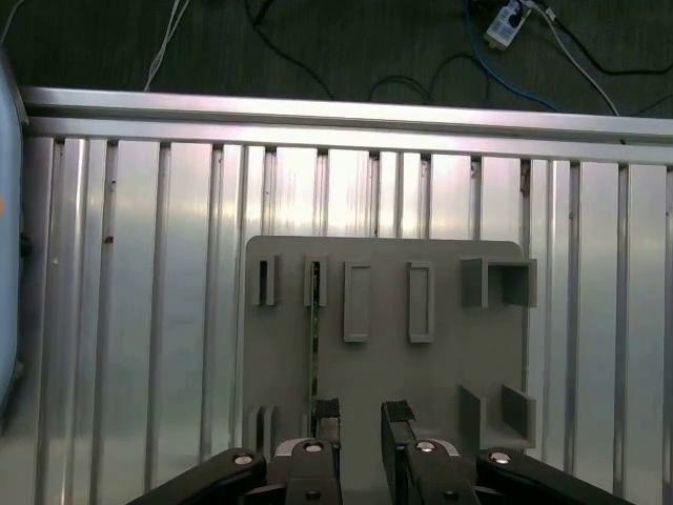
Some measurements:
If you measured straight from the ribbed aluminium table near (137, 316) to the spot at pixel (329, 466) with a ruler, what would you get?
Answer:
0.254 m
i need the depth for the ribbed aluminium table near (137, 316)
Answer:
0.309 m
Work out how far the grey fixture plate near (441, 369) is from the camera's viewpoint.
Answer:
0.308 m
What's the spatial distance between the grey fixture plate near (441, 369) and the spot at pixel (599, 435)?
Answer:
0.138 m
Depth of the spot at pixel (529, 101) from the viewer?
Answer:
1.181 m
